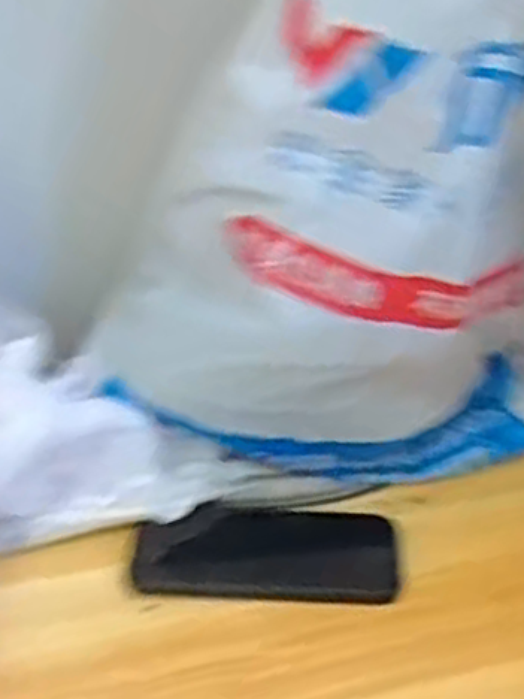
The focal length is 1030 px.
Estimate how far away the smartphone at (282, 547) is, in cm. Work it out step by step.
Edges: (133, 549), (399, 562)
Real span across the view ~ 17.4 cm
Apparent span = sqrt((399 - 133)**2 + (562 - 549)**2) = 266 px
Depth = focal length * real span / apparent span = 1030 * 17.4 / 266 = 67.4 cm
